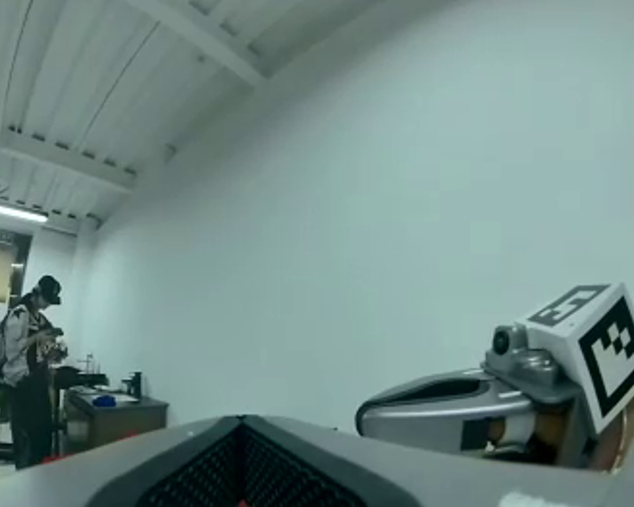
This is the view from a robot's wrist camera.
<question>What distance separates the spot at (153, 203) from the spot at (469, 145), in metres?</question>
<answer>About 2.303 metres apart.</answer>
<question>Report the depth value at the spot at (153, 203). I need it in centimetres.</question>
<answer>224.7 centimetres or so.</answer>
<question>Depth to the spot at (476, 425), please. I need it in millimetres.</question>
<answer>The spot at (476, 425) sits about 162 millimetres away.</answer>
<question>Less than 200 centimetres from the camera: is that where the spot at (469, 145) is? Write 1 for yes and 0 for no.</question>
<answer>1</answer>
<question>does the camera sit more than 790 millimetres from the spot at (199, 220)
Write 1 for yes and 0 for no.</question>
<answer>1</answer>
